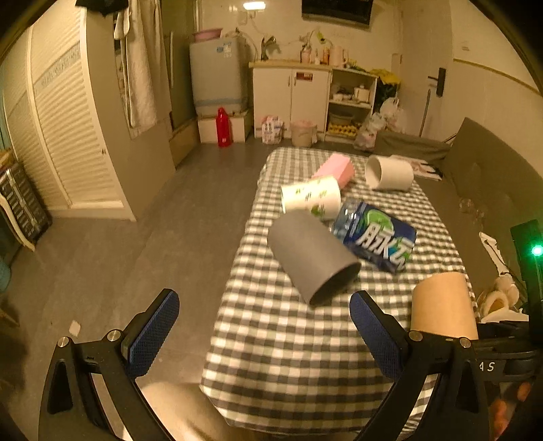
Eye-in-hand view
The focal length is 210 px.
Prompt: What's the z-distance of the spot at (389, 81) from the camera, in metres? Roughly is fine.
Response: 1.38 metres

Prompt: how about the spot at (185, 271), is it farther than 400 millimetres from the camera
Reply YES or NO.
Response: YES

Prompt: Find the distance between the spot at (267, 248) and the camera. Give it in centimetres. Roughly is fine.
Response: 29 centimetres

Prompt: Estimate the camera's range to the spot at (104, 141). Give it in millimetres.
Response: 731 millimetres

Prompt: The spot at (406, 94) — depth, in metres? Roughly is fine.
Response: 1.35 metres

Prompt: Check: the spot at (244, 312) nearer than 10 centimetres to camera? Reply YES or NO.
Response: NO

